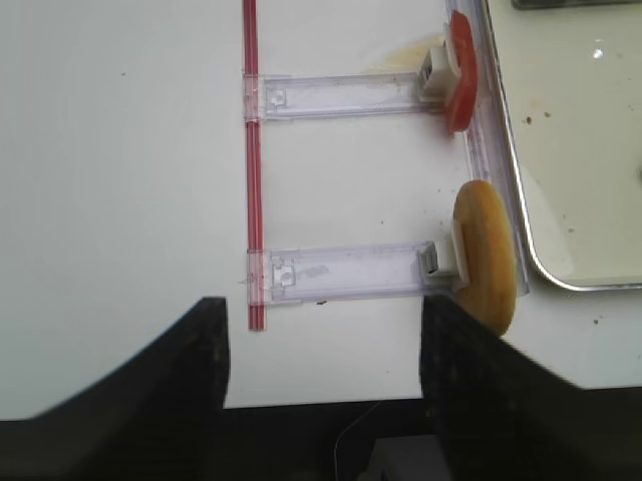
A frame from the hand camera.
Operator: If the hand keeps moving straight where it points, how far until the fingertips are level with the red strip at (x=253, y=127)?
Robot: 27.0 cm
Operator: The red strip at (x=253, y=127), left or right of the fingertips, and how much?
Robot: 5.0 cm to the left
